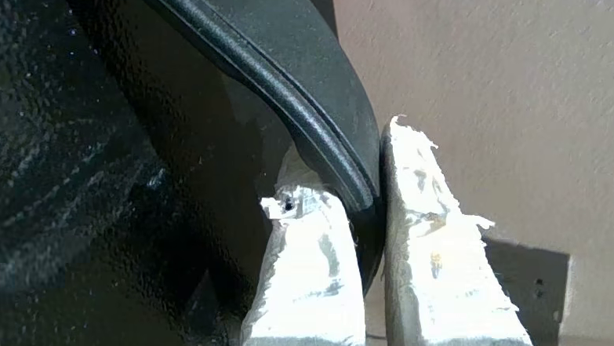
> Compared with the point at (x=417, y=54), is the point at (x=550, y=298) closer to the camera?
No
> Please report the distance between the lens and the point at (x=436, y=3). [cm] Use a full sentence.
The point at (x=436, y=3) has a depth from the camera of 34.9 centimetres.
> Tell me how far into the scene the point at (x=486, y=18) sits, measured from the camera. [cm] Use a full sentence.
As far as I can tell, the point at (x=486, y=18) is 33.8 centimetres from the camera.
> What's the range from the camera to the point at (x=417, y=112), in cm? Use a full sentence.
The distance from the camera to the point at (x=417, y=112) is 41.4 centimetres.
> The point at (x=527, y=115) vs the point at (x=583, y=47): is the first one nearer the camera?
No
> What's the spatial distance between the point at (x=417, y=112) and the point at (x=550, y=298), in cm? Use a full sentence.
Going straight from the point at (x=417, y=112) to the point at (x=550, y=298) covers 22.3 centimetres.
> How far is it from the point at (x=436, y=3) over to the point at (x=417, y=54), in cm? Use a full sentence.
The Euclidean distance from the point at (x=436, y=3) to the point at (x=417, y=54) measures 4.3 centimetres.
